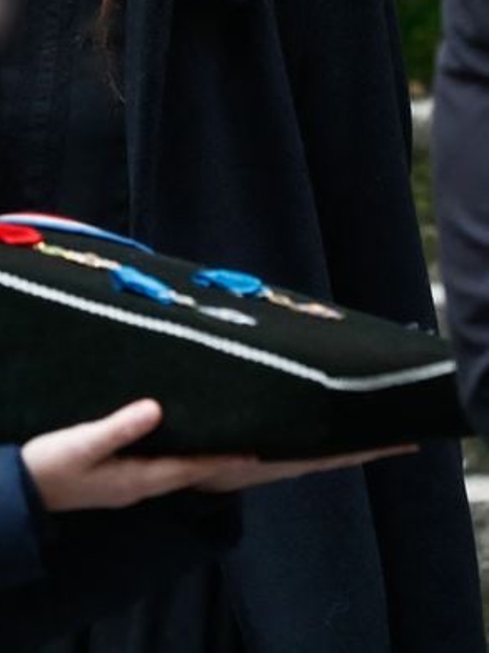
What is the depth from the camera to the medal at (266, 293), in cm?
556.1
